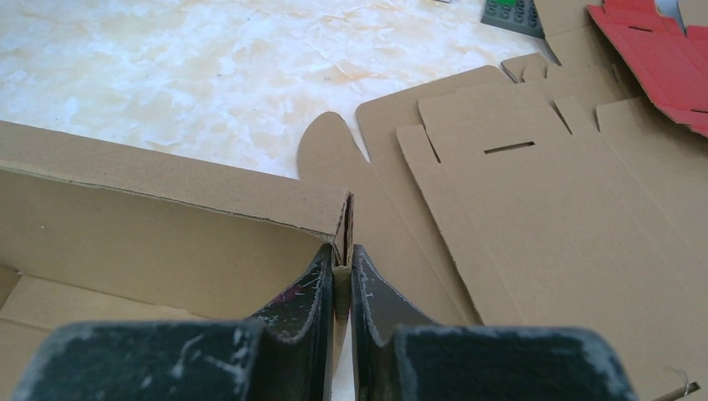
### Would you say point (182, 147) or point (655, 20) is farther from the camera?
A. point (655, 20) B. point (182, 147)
A.

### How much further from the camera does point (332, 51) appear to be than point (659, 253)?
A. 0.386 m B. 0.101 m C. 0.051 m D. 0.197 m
B.

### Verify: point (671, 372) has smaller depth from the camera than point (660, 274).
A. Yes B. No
A.

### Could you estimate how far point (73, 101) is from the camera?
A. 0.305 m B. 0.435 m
A.

